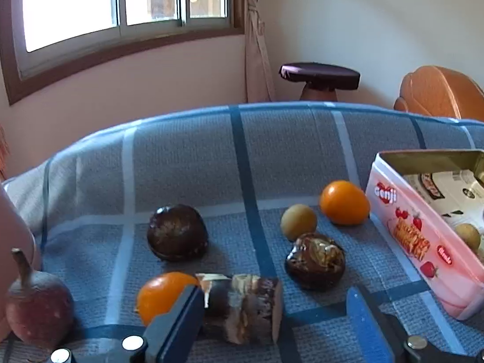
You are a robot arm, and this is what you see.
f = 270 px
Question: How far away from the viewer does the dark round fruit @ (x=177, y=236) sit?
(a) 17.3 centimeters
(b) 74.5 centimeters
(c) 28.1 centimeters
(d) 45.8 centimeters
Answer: (a)

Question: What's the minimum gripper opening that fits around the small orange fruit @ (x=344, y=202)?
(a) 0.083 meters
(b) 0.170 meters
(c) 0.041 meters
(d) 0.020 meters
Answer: (c)

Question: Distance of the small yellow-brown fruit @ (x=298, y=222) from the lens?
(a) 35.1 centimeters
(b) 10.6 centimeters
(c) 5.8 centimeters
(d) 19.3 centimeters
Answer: (d)

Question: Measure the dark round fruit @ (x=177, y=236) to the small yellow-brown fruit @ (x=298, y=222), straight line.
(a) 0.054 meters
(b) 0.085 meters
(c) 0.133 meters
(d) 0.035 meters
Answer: (b)

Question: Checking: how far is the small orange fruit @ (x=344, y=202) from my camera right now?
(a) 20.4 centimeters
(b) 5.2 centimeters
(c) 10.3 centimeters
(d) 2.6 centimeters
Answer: (a)

